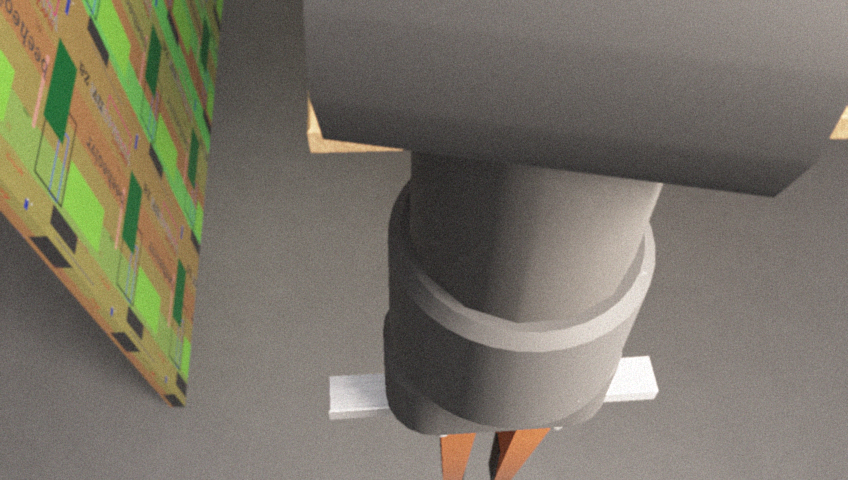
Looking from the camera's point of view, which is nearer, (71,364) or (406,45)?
(406,45)

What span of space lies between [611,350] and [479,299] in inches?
1.50

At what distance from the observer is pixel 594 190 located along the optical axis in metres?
0.143

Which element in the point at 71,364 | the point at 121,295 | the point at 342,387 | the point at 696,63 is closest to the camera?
the point at 696,63

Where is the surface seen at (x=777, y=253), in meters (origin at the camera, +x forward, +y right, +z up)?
(1.268, 0.539, -0.021)

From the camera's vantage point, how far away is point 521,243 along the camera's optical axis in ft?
0.508

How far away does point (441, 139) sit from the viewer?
0.129 m

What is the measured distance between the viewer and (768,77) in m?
0.108

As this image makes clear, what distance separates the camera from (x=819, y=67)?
106 millimetres

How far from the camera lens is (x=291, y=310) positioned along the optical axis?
3.972 ft

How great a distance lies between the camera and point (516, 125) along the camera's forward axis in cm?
12.0

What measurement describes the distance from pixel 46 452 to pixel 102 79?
0.544m

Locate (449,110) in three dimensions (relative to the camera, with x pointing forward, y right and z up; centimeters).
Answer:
(12.0, 0.4, 1.9)

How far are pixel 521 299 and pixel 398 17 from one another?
7.6 centimetres

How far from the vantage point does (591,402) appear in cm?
23.1

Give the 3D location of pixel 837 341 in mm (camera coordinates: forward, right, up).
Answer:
(1202, 597, -147)

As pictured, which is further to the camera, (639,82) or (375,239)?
(375,239)

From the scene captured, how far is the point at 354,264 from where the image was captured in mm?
1247

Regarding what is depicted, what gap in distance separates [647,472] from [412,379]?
98.5cm

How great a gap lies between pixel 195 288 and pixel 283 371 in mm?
187

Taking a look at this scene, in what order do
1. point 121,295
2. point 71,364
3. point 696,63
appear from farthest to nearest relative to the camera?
point 71,364, point 121,295, point 696,63

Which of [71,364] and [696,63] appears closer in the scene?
[696,63]

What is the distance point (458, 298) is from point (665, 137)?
0.234 ft
